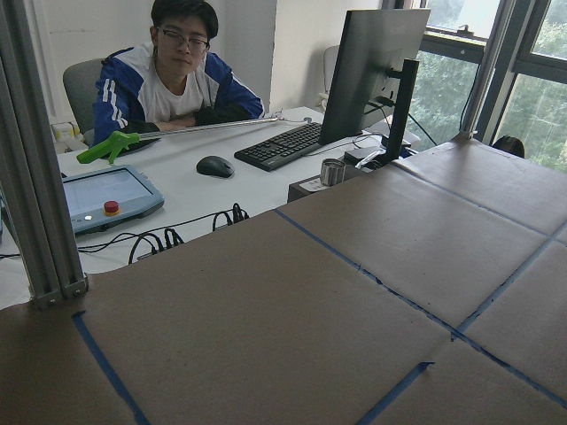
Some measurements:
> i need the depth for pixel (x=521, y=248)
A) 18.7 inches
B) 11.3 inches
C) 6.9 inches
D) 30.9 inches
D
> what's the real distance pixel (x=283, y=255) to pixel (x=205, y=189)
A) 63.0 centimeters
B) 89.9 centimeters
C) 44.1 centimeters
C
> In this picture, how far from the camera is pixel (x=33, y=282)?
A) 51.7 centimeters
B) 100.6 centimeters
A
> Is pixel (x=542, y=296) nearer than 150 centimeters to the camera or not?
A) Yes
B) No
A
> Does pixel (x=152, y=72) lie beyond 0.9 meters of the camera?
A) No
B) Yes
B
